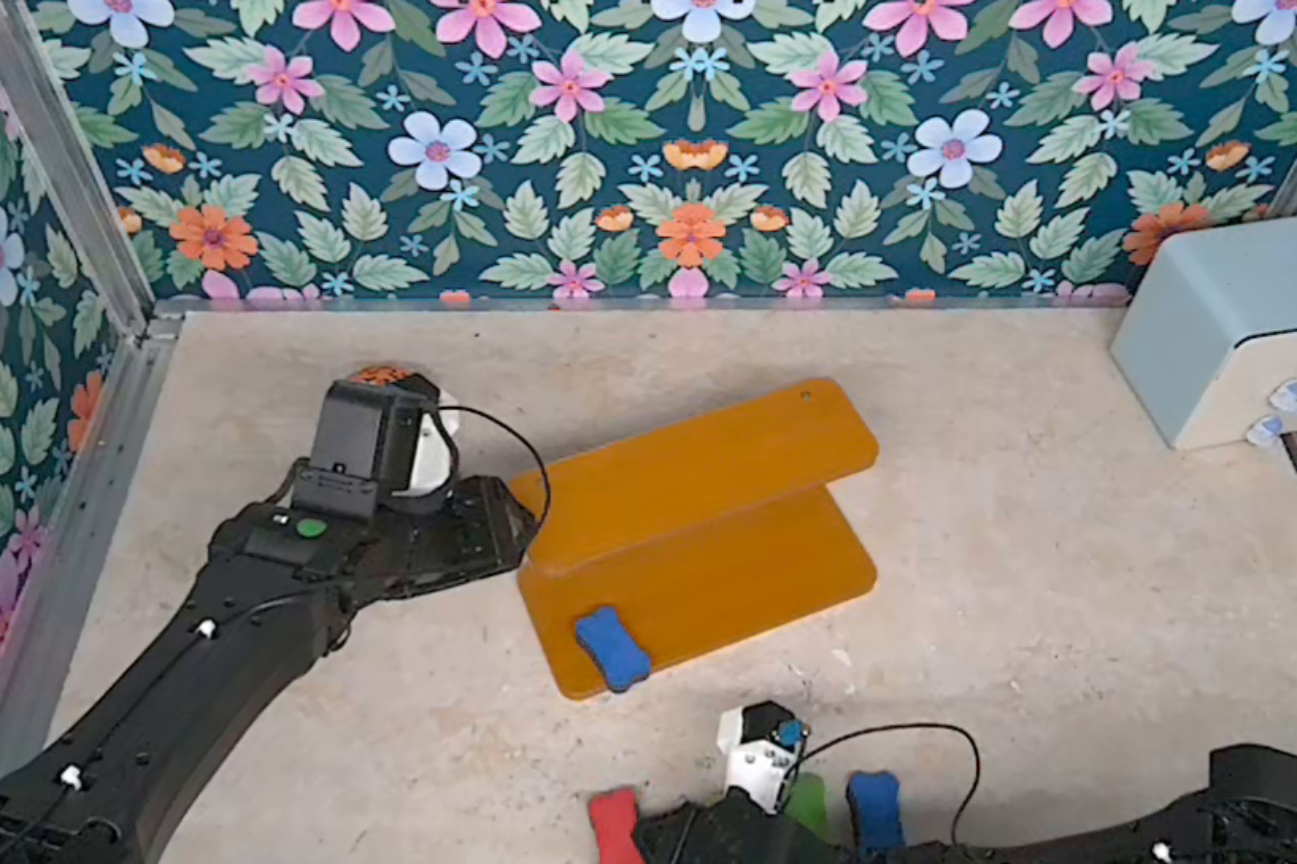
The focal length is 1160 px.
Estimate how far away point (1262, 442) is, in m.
1.10
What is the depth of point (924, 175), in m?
1.15
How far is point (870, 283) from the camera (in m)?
1.25
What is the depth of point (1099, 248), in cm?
122.1
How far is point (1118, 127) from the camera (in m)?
1.11
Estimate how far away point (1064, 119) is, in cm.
110.4
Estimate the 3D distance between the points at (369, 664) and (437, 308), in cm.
43.0
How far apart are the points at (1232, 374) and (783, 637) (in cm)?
46.0
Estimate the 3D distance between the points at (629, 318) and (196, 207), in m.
0.45
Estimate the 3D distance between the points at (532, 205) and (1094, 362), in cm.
59.5
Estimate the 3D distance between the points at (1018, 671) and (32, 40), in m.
1.01
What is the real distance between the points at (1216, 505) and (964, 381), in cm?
25.5
